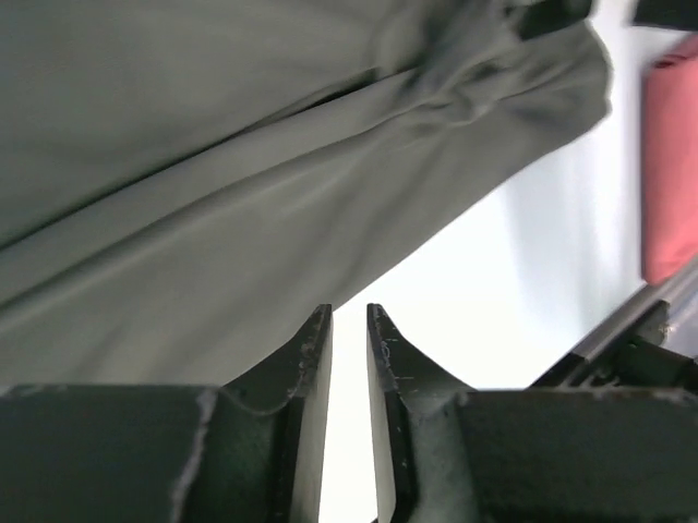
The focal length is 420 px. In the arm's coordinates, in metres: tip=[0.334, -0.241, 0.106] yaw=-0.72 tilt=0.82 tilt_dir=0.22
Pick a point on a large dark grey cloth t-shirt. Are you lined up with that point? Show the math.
Large dark grey cloth t-shirt: at (221, 163)
Where the gripper would land if lowered vertically: (256, 259)
Offset right in the image ≈ -0.015 m
Offset up in the image ≈ 0.049 m
Image right, in the arm's axes = (cos(yaw), sin(yaw)) = (cos(-0.72), sin(-0.72)) = (0.752, -0.659)
Image up, in the arm's axes = (-sin(yaw), cos(yaw)) = (0.659, 0.752)
Move = offset right × image right + offset up × image up = -0.015 × (0.752, -0.659) + 0.049 × (0.659, 0.752) = (0.021, 0.047) m
New position = tip + move = (0.334, -0.241) + (0.021, 0.047) = (0.355, -0.194) m
Distance to move = √(0.021² + 0.047²) = 0.051 m
Lined up (within 0.02 m)? 0.051 ≥ 0.02, so no
